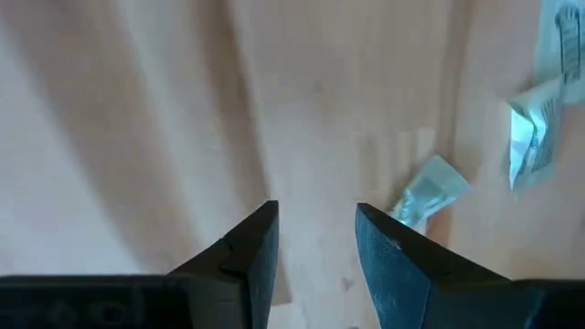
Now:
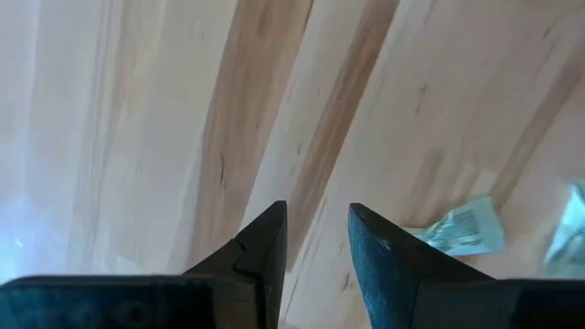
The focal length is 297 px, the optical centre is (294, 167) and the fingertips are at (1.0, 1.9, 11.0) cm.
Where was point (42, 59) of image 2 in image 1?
out of view
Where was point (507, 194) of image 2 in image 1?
[452, 141]
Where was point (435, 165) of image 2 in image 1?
[371, 149]
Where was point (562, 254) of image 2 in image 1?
[523, 167]
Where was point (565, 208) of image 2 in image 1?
[511, 126]
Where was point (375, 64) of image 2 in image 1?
[248, 89]
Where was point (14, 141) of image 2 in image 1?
out of view
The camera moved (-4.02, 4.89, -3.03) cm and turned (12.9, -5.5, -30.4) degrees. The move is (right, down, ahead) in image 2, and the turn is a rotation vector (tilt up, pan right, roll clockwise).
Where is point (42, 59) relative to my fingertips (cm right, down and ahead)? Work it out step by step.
Same point in image 1: out of view, so can't triangulate
Depth by eye ≈ 20.5 cm
Right of the camera ≈ -17.7 cm
Down from the camera ≈ -7.5 cm
Offset = (right, down, depth) - fingertips = (-17.7, -7.5, 20.5) - (1.0, 1.9, 11.0) = (-18.7, -9.4, 9.5) cm
Between the fingers? no
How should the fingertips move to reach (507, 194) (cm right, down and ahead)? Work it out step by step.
Same point in image 1: (452, 141)
Lens distortion: small
Corrected for the turn = (452, 141) rotated by (-12.9, 5.5, 30.4) degrees = (469, 306)
Shift in y = 306 - 194 = 112 px
Pixels from centre = 306 - 167 = 139 px
Depth = (focal length × move down - pixels from centre × move ahead) / shift = (297 × 4.89 - 139 × (-3.03)) / 112 = (1452.33 - (-421.17)) / 112 = 1873.5 / 112 = 16.7 cm
Right of the camera = (x - centre x) × depth / focal length = (507 - 294) × 16.7 / 297 = 12.0 cm
Down from the camera = (y - centre y) × depth / focal length = (194 - 167) × 16.7 / 297 = 1.5 cm
Offset = (right, down, depth) - fingertips = (12.0, 1.5, 16.7) - (1.0, 1.9, 11.0) = (11.0, -0.4, 5.7) cm
Between the fingers? no
